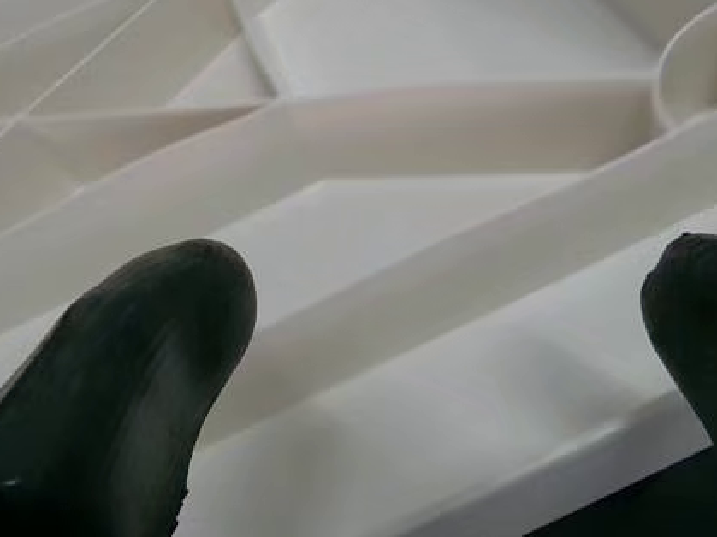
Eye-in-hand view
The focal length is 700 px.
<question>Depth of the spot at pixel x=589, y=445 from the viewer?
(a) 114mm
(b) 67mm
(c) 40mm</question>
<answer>a</answer>
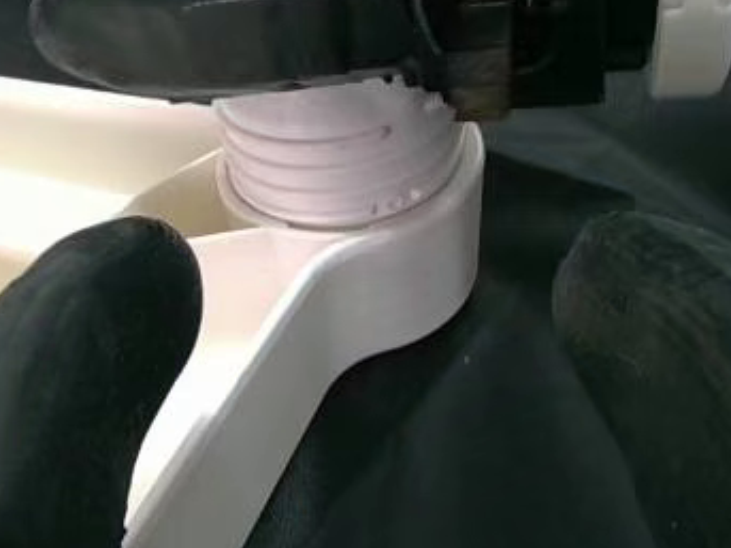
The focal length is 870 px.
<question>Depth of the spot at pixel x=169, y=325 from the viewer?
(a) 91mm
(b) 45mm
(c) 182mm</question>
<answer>a</answer>
